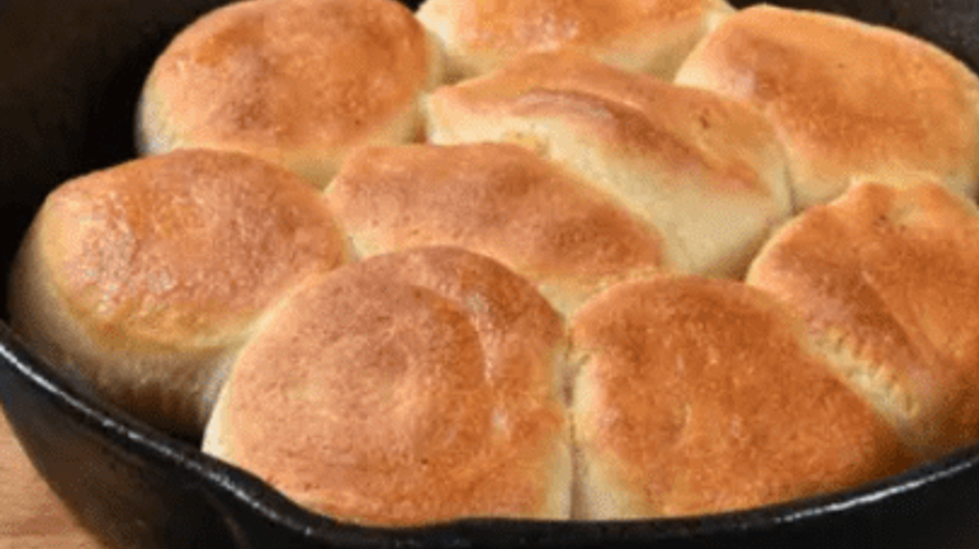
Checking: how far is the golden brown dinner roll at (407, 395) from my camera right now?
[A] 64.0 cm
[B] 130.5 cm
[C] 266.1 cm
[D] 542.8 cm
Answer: [A]
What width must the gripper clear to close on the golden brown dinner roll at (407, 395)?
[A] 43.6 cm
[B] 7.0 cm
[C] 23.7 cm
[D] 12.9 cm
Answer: [B]
